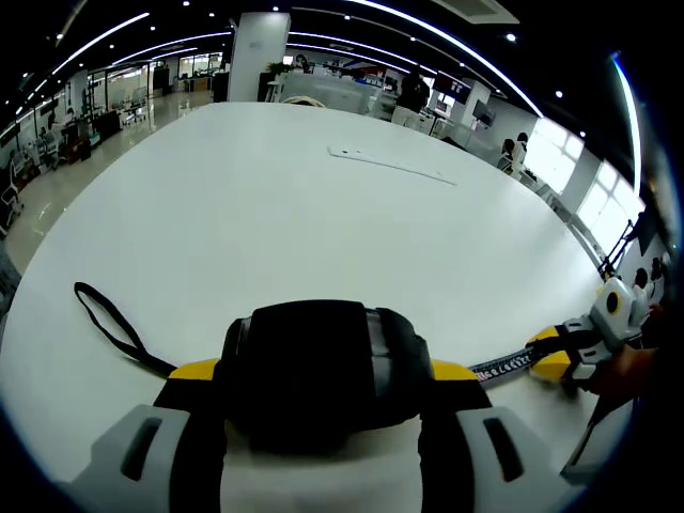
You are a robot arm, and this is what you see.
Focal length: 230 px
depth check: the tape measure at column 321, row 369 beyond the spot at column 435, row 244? no
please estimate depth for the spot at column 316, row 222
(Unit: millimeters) Roughly 228 mm from the viewpoint.
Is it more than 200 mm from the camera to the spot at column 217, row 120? yes
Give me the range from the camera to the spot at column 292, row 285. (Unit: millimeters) It's about 169 mm away.
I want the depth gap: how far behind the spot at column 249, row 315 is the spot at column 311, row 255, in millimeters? That's about 50 mm.
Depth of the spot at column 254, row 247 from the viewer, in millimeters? About 188 mm from the camera.
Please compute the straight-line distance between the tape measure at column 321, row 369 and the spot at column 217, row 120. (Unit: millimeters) It's about 648 mm.
